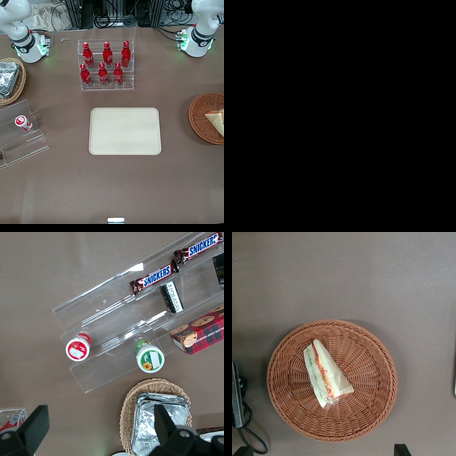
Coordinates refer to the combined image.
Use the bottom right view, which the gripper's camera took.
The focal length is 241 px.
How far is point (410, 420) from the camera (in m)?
0.627
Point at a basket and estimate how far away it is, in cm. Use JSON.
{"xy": [366, 401], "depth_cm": 59.6}
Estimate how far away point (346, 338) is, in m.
0.547
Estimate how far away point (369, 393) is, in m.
0.591
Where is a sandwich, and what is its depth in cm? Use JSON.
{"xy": [323, 374], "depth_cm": 48.8}
